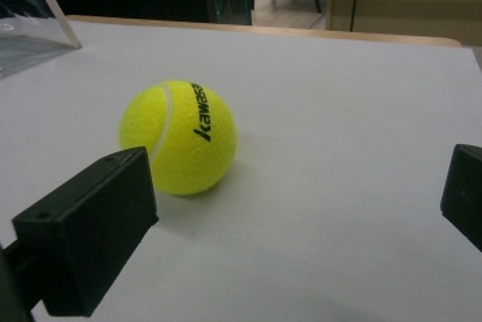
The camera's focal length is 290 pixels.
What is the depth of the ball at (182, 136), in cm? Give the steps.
Physical size: about 6.5 cm
Edge pixels: (143, 90), (220, 180)
Size in the image = sqrt((220 - 143)^2 + (180 - 90)^2) = 118 px
Depth = focal length * physical size / size in the image = 290 * 6.5 / 118 = 16.0 cm
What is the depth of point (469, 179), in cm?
8.0
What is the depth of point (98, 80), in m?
0.326
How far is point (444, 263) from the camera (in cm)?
14.5
